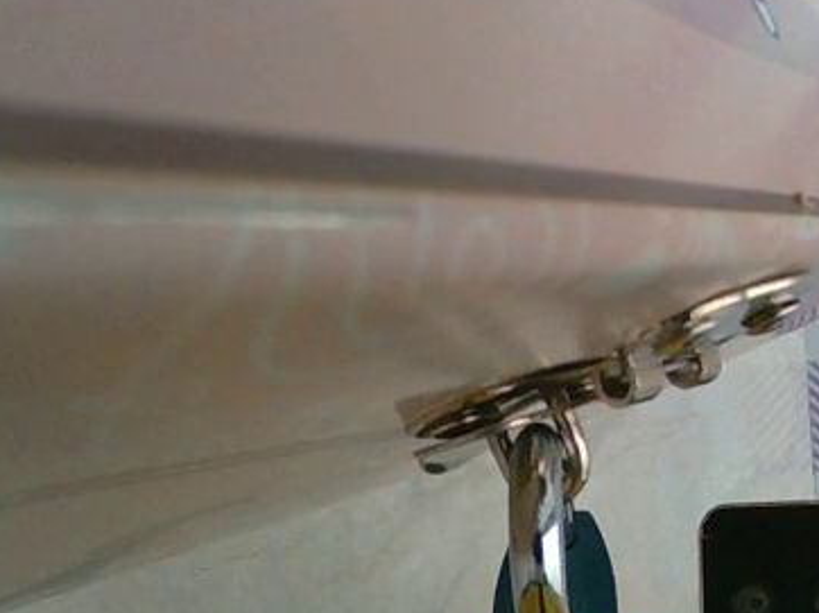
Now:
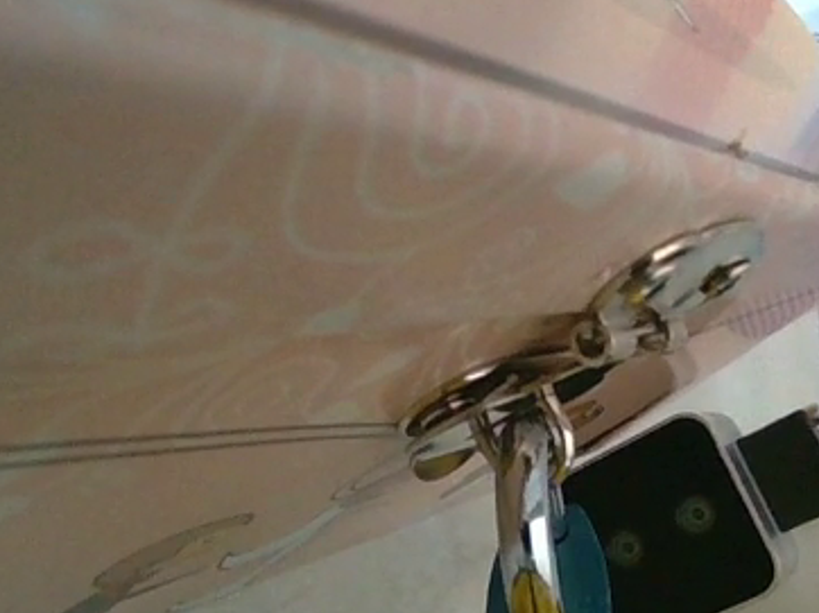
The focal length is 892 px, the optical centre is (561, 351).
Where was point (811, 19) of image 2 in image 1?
out of view
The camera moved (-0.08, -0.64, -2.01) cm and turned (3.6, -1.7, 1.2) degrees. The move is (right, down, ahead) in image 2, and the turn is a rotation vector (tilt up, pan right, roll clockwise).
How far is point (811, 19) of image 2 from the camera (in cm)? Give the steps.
Same point in image 1: out of view, so can't triangulate
Estimated depth ≈ 70.0 cm
